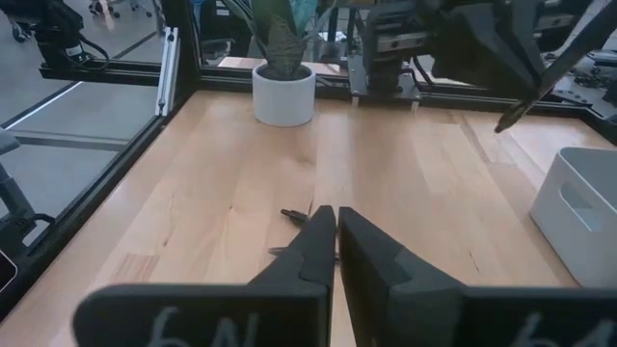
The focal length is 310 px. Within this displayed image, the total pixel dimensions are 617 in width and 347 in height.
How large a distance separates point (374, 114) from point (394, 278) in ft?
1.67

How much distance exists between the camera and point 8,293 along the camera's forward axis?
0.25 m

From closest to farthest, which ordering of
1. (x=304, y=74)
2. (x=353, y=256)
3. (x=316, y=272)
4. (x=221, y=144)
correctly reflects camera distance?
(x=316, y=272) → (x=353, y=256) → (x=221, y=144) → (x=304, y=74)

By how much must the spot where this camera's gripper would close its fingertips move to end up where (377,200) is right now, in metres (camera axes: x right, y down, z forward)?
(0.073, 0.015, 0.260)

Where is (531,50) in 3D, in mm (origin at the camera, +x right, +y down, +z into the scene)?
(161, -88, 221)

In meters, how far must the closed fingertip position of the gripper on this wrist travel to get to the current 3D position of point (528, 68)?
0.20

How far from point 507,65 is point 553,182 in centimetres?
18.1

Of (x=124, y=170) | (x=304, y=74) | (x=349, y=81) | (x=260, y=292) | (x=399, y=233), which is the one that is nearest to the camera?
(x=260, y=292)

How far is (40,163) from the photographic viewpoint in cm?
165.1

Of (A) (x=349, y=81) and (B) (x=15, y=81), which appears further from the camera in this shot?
(B) (x=15, y=81)

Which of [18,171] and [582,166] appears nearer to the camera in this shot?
[582,166]

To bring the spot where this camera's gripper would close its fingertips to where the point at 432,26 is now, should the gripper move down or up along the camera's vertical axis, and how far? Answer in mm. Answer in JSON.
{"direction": "up", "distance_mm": 138}

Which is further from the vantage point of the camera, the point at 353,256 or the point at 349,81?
the point at 349,81

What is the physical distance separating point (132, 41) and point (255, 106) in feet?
11.31

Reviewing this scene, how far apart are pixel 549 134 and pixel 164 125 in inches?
25.10

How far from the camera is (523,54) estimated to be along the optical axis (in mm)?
221

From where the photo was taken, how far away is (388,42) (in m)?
0.25

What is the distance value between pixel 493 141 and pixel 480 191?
0.473 feet

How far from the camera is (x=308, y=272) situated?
62 millimetres

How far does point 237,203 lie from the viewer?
0.35 m

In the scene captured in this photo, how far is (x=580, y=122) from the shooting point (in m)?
0.56

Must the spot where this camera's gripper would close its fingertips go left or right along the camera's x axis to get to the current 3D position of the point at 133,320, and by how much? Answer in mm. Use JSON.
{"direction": "left", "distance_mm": 30}

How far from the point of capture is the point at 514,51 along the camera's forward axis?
0.743 feet

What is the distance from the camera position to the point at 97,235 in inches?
12.16

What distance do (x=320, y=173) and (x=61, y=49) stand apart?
1.753 ft

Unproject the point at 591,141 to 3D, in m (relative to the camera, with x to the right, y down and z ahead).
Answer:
(0.469, -0.052, 0.507)

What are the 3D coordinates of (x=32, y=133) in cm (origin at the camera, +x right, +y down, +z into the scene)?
(-168.9, -24.1, 188.2)
